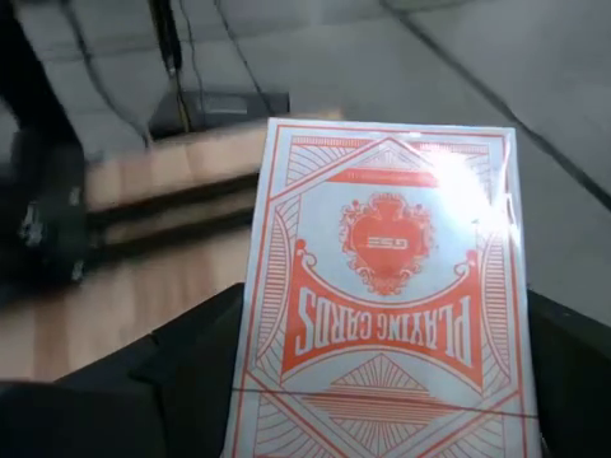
### Is the point at (x=456, y=372) at a shallower depth than the point at (x=278, y=130)? Yes or no?
Yes

### does the point at (x=504, y=211) sit closer to the lens than the point at (x=284, y=68) does
Yes or no?
Yes

### Would you say the point at (x=211, y=341) lies more than 20 centimetres from where the camera is? Yes or no?
No

